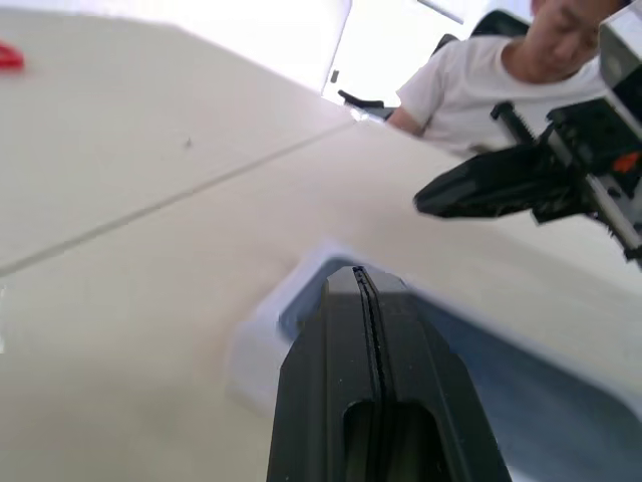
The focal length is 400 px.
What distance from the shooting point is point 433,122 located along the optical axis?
907mm

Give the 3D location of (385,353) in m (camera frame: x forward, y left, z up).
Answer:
(0.065, -0.011, -0.019)

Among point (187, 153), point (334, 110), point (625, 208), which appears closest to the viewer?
point (625, 208)

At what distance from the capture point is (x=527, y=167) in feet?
0.66

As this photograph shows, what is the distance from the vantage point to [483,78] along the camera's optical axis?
2.831ft

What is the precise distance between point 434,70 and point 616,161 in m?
0.80

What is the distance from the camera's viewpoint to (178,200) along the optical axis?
11.00 inches

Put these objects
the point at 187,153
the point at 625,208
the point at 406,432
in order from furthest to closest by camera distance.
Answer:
the point at 187,153
the point at 625,208
the point at 406,432

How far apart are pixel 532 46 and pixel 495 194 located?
80.6 cm

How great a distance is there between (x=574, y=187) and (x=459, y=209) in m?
0.06

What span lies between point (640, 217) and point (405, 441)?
7.21 inches

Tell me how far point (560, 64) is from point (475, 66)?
0.17 meters

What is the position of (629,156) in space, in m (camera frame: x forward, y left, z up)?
(0.186, -0.147, 0.041)

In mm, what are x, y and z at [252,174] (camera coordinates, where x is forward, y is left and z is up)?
(350, 62, 60)

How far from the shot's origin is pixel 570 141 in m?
0.20

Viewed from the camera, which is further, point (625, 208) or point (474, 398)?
point (625, 208)

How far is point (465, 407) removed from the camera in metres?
0.06

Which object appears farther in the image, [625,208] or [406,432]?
[625,208]

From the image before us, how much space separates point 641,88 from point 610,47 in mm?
25

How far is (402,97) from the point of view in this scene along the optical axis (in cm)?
92.3

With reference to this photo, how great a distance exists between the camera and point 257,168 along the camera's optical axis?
0.36m

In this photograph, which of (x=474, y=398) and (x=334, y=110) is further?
(x=334, y=110)

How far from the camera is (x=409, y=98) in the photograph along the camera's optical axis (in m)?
0.91
